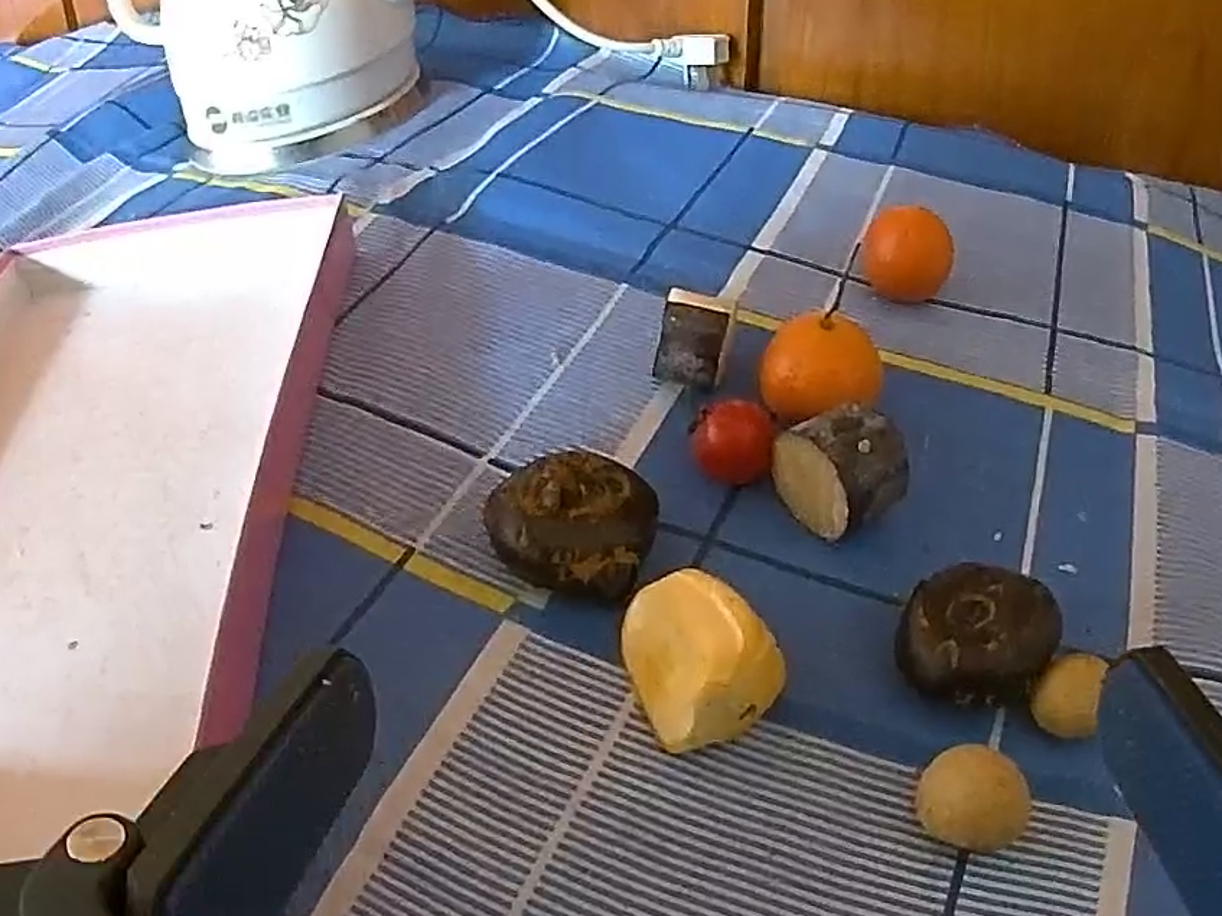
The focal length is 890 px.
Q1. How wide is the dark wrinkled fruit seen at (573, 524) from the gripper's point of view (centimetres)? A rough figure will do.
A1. About 4 centimetres

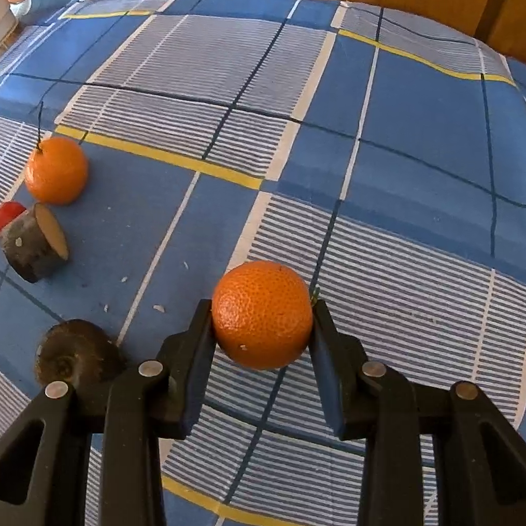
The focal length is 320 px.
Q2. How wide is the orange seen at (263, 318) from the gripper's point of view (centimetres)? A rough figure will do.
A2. About 3 centimetres

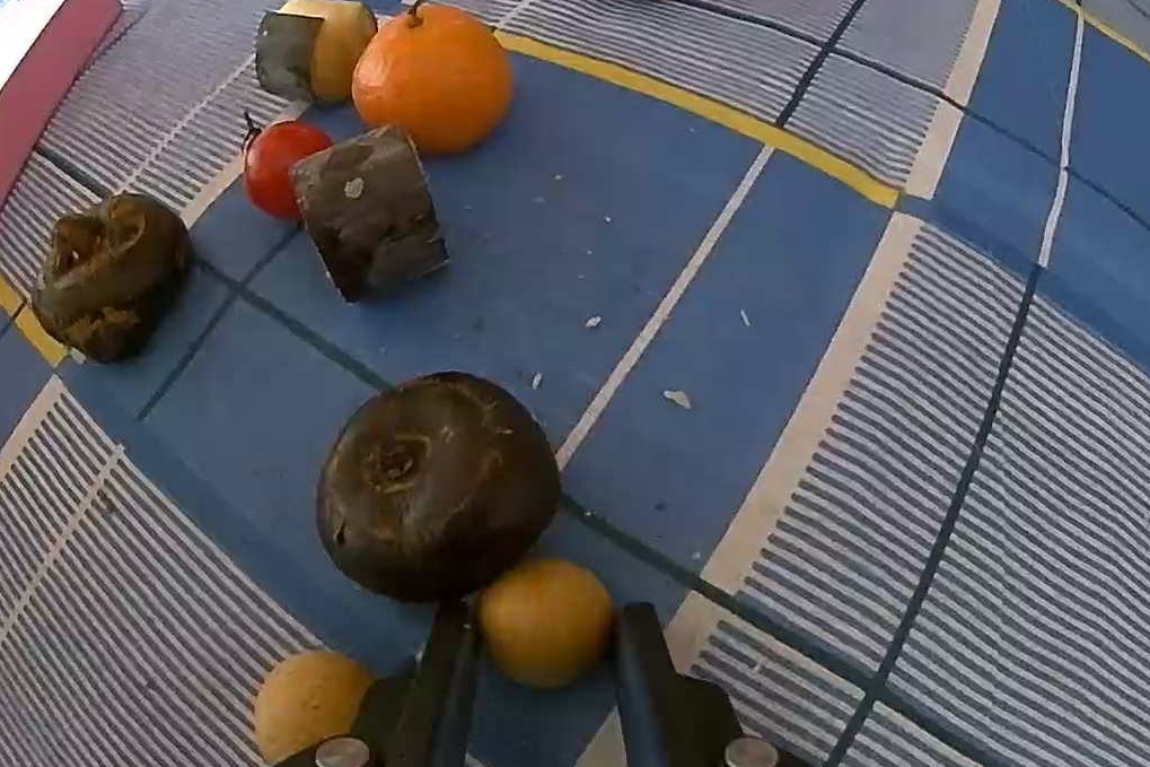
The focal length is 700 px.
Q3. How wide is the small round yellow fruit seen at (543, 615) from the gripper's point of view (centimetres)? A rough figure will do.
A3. About 2 centimetres

